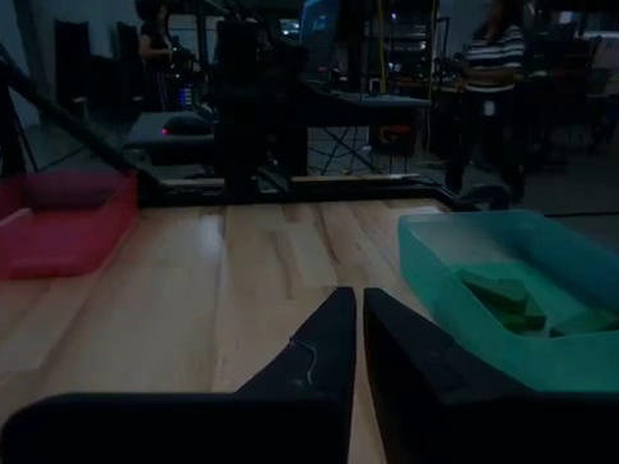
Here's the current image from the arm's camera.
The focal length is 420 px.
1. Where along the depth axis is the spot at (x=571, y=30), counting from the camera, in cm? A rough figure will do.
438 cm
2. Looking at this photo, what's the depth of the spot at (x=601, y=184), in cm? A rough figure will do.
386 cm
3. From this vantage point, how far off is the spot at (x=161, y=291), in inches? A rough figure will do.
18 in
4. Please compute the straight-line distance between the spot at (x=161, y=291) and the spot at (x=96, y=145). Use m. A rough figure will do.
0.35 m
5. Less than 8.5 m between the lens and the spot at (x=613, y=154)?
yes
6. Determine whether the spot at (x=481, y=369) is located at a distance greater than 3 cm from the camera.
yes
